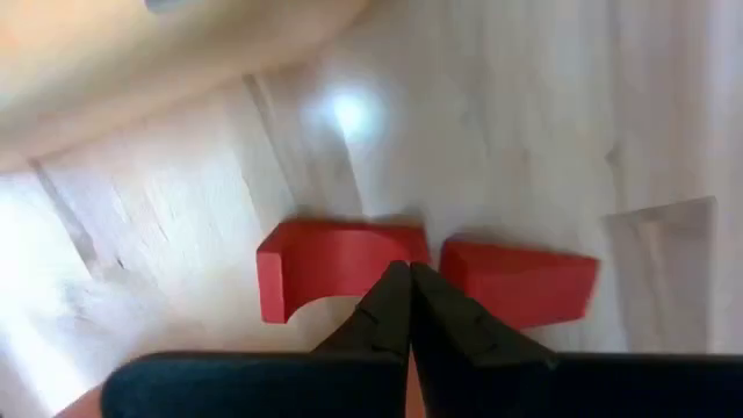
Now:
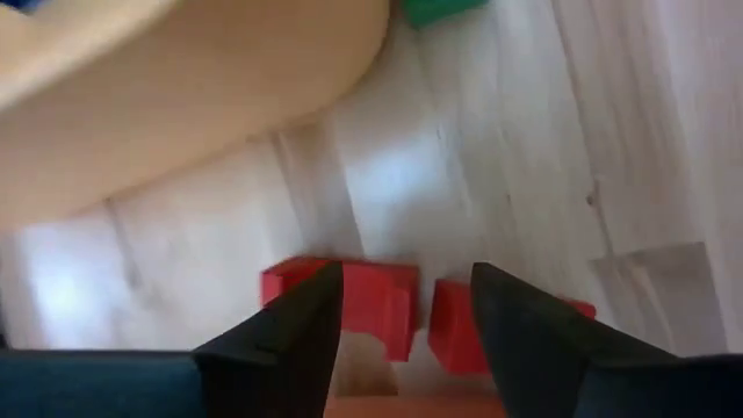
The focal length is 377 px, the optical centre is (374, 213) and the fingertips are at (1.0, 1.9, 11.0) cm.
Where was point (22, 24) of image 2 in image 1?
out of view
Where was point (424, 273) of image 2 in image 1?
[430, 231]
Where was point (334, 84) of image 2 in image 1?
[332, 17]
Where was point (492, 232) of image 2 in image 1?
[506, 188]
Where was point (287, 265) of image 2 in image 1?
[279, 235]
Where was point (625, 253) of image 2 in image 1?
[636, 209]
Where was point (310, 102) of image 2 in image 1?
[305, 39]
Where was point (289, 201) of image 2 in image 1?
[273, 156]
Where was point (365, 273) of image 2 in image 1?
[367, 239]
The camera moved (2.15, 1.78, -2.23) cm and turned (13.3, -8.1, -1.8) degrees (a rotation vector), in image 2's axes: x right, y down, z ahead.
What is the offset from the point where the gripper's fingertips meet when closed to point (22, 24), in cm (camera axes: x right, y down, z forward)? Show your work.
Same point in image 1: out of view, so can't triangulate
Depth by eye: about 19.0 cm
Right of the camera: about -17.9 cm
Down from the camera: about -9.6 cm
From the fingertips = (right, down, depth) - fingertips = (-17.9, -9.6, 19.0) - (1.0, 1.9, 11.0) = (-18.9, -11.5, 8.0) cm
Between the fingers? no
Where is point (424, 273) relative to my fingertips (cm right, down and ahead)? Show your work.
Same point in image 1: (430, 231)
Lens distortion: small
Corrected for the turn = (430, 231) rotated by (-13.3, 8.1, 1.8) degrees = (488, 326)
Parallax in x = 488 - 424 = 64 px
Pixels from centre = 488 - 374 = 114 px
Depth = (focal length * move right - pixels from centre * move ahead) / parallax = (377 * 2.15 - 114 * (-2.23)) / 64 = (810.55 - (-254.22)) / 64 = 1064.77 / 64 = 16.6 cm
Right of the camera = (x - centre x) * depth / focal length = (424 - 374) * 16.6 / 377 = 2.2 cm
Down from the camera = (y - centre y) * depth / focal length = (273 - 213) * 16.6 / 377 = 2.6 cm
From the fingertips = (right, down, depth) - fingertips = (2.2, 2.6, 16.6) - (1.0, 1.9, 11.0) = (1.2, 0.7, 5.6) cm
Between the fingers? no
